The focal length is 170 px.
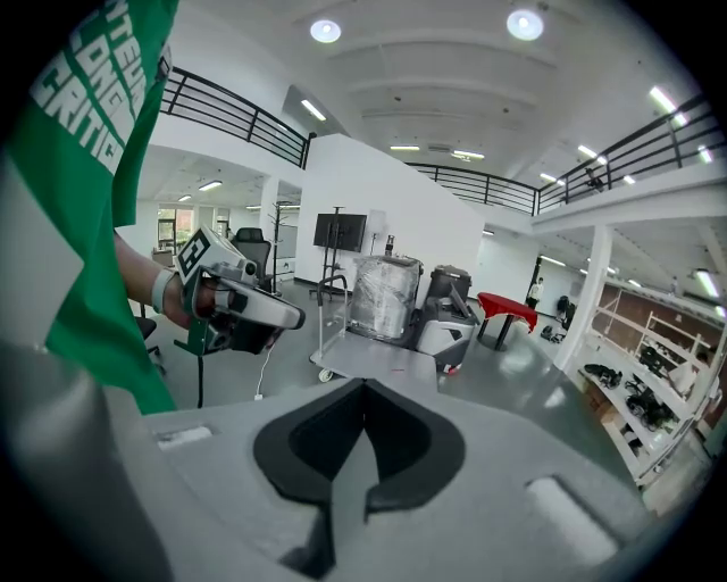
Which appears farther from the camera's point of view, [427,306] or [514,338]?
[514,338]

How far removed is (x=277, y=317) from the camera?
174 millimetres

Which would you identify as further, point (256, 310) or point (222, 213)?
point (222, 213)

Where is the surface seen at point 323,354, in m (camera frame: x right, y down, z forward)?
(-0.356, 0.529, 1.462)

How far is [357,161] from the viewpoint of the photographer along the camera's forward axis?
119.73 inches

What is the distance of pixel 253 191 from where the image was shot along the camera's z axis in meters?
4.466

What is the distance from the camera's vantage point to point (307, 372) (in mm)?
1454

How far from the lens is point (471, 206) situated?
366.9 centimetres

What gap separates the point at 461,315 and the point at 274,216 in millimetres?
3621

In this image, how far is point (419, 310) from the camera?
3258mm

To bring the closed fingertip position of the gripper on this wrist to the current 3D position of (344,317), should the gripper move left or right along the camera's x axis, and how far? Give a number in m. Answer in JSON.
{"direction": "left", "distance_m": 0.189}

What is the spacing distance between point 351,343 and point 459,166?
815.1 centimetres

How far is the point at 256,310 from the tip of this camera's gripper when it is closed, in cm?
13.3

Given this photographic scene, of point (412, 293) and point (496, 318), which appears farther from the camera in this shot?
point (496, 318)

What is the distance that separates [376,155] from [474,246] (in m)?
2.581

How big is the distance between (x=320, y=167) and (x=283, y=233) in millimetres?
1887

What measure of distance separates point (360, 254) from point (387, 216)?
35.36 inches

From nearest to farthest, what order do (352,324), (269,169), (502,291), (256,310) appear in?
1. (256,310)
2. (352,324)
3. (269,169)
4. (502,291)

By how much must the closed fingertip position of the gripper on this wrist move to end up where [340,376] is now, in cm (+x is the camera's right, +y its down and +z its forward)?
(-19.9, 68.4, 134.1)

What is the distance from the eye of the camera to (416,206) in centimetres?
286.4

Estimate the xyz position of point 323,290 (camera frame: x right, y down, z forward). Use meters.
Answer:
(-0.890, -0.096, 3.751)

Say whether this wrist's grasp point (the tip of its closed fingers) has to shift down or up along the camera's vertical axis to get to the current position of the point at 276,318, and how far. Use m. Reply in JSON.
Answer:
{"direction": "up", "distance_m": 0.027}

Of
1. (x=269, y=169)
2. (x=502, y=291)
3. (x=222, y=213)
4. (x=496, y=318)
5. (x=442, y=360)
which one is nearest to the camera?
(x=442, y=360)

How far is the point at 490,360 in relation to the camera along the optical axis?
1.975 meters

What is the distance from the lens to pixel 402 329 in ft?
6.016

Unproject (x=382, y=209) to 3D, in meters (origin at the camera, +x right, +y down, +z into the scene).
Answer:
(0.368, -1.646, 3.105)

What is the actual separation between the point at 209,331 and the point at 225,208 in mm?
9407
